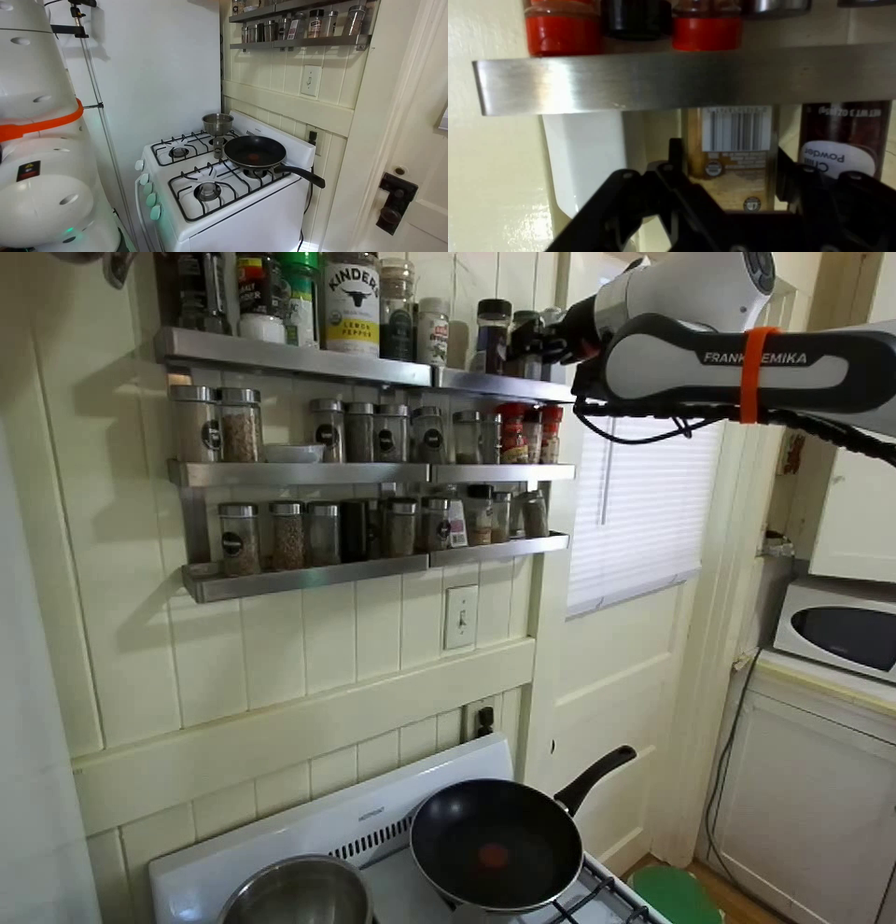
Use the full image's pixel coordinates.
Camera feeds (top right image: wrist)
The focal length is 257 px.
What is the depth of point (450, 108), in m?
0.183
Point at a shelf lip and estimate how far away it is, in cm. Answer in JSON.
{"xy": [658, 82], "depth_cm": 11.5}
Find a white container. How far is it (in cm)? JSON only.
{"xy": [588, 154], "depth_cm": 14.5}
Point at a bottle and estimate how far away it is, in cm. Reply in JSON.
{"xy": [733, 174], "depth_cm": 13.3}
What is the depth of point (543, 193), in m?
0.196
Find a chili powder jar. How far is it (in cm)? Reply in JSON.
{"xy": [836, 154], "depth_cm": 13.6}
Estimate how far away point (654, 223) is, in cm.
21.8
